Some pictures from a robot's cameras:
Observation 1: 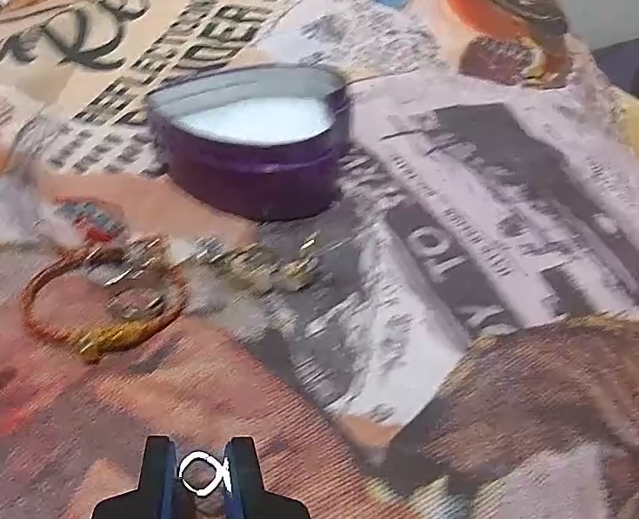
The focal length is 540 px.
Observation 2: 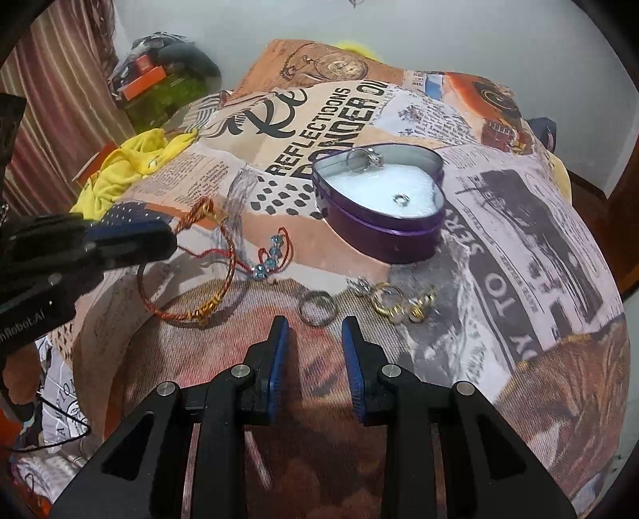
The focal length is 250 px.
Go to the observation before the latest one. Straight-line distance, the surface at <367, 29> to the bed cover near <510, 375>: 331 mm.
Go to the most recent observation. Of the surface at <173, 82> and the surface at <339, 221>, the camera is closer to the surface at <339, 221>.
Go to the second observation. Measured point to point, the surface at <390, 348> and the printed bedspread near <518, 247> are 122 mm apart.
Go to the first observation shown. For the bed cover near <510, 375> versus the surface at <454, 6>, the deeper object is the surface at <454, 6>.
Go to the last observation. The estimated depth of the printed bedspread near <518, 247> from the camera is 131 mm.
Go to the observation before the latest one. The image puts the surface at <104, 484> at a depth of 120 mm.
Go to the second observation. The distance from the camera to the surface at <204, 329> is 125 mm.
